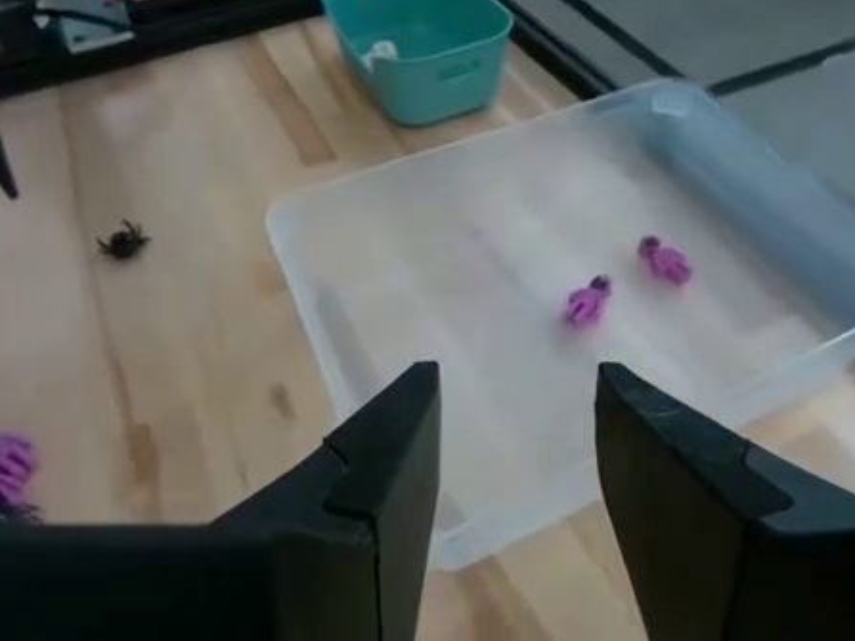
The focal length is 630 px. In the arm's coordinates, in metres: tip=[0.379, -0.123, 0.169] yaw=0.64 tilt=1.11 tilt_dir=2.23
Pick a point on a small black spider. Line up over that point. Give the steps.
Small black spider: pixel (127, 240)
Where the gripper would land: below the picture
Gap right in the picture ≈ -0.222 m
Gap up in the picture ≈ 0.220 m
Picture right, in the arm's axes = (cos(yaw), sin(yaw)) = (cos(0.64), sin(0.64)) = (0.802, 0.597)
Picture up, in the arm's axes = (-sin(yaw), cos(yaw)) = (-0.597, 0.802)
Move = gap right * picture right + gap up * picture up = -0.222 * (0.802, 0.597) + 0.220 * (-0.597, 0.802) = (-0.309, 0.044) m
Target = tip + move = (0.379, -0.123) + (-0.309, 0.044) = (0.070, -0.079) m
Distance to move = sqrt((-0.309)^2 + 0.044^2) = 0.312 m
Lined up before the move (within 0.02 m)? 0.312 >= 0.02, so no
